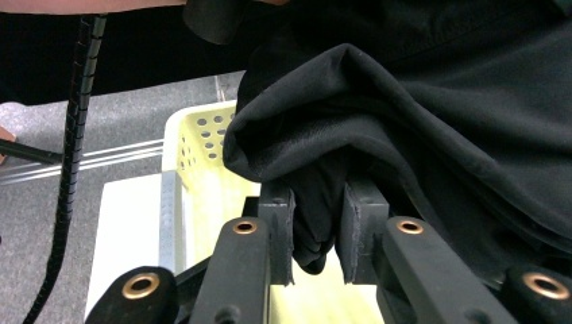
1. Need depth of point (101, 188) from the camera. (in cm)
about 107.5 cm
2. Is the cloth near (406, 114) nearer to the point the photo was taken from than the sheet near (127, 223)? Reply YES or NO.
YES
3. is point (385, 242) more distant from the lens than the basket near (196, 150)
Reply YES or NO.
NO
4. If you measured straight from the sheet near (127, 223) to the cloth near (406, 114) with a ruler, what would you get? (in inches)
about 11.1 in
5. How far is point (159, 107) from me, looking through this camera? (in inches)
about 52.5 in
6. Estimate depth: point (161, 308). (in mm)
about 51 mm
